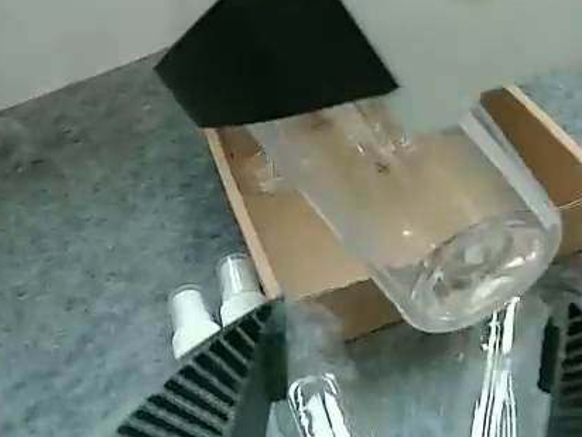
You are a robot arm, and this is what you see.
Operator: What's the depth to the surface at <567, 228>?
Robot: 27.4 centimetres
Operator: Checking: how far is the surface at <21, 156> from the surface at <132, 65>?
Robot: 10.6 centimetres
Operator: Depth reading at the surface at <133, 249>?
Robot: 34.2 centimetres
Operator: I'd like the distance from the camera to the surface at <108, 27>.
Robot: 45.5 centimetres
Operator: Which one is closer to the lens, the surface at <154, 352> or the surface at <577, 429>, in this image?
Robot: the surface at <577, 429>
Operator: Is distance camera to the surface at <21, 156> smaller than 22 centimetres? Write 1 for yes and 0 for no.
Robot: 0
